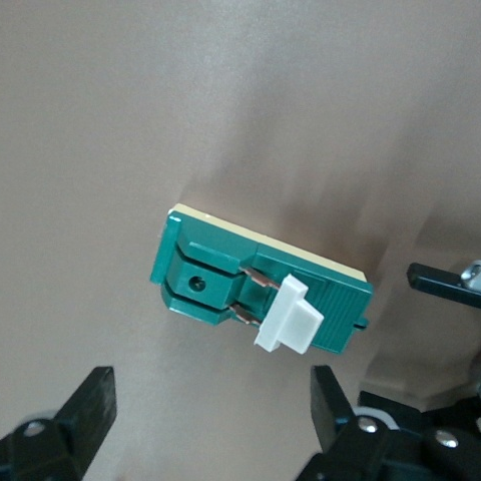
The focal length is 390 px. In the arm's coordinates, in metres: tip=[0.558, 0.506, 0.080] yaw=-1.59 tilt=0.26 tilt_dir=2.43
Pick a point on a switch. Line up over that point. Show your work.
Switch: pixel (251, 292)
Spot straight below the gripper: (233, 321)
Gap right in the image: about 0.010 m
Gap up in the image: about 0.018 m
Image right, in the arm's axes = (cos(yaw), sin(yaw)) = (cos(-1.59), sin(-1.59)) = (-0.019, -1.000)
Image up, in the arm's axes = (-sin(yaw), cos(yaw)) = (1.000, -0.019)
Move = gap right * image right + gap up * image up = 0.010 * (-0.019, -1.000) + 0.018 * (1.000, -0.019) = (0.018, -0.010) m
Target = tip + move = (0.558, 0.506) + (0.018, -0.010) = (0.576, 0.496) m
Length of the move = sqrt(0.018^2 + (-0.010)^2) = 0.021 m
Lined up already (within 0.02 m)? 0.021 >= 0.02, so no
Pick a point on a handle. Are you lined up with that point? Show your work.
Handle: pixel (289, 317)
Spot straight below the gripper: (233, 321)
Gap right in the image: about 0.031 m
Gap up in the image: about 0.016 m
Image right, in the arm's axes = (cos(yaw), sin(yaw)) = (cos(-1.59), sin(-1.59)) = (-0.019, -1.000)
Image up, in the arm's axes = (-sin(yaw), cos(yaw)) = (1.000, -0.019)
Move = gap right * image right + gap up * image up = 0.031 * (-0.019, -1.000) + 0.016 * (1.000, -0.019) = (0.015, -0.031) m
Target = tip + move = (0.558, 0.506) + (0.015, -0.031) = (0.573, 0.475) m
Length of the move = sqrt(0.015^2 + (-0.031)^2) = 0.034 m
Lined up (within 0.02 m)? 0.034 >= 0.02, so no
